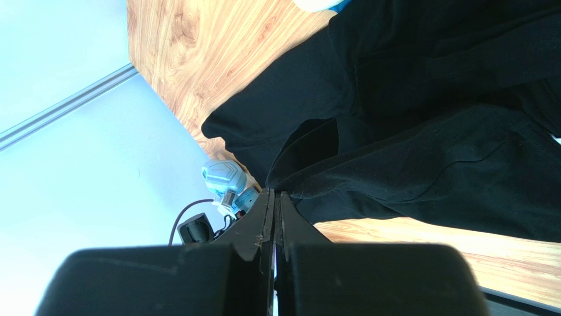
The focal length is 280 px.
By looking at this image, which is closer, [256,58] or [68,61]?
[256,58]

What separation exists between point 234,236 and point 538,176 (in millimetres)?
269

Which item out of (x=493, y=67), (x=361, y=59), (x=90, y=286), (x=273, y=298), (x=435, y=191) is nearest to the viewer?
(x=90, y=286)

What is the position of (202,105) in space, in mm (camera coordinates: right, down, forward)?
(-177, -124, 671)

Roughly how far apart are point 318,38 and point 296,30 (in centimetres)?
3.5

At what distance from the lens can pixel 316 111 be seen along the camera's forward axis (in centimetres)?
37.6

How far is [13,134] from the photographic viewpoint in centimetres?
76.9

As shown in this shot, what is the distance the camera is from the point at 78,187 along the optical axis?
835mm

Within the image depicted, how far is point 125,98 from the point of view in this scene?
0.911 meters

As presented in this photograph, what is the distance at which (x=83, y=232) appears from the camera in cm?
82.9

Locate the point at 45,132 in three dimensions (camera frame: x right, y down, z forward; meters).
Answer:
(-0.671, -0.071, 0.812)

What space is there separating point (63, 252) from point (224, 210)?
19.87 inches

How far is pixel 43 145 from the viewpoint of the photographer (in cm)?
80.8

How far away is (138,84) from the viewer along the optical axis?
0.929 metres

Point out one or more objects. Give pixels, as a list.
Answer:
- cloth [427, 131]

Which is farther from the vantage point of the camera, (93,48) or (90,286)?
(93,48)

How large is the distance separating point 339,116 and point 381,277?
328 millimetres

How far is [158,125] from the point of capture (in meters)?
0.946
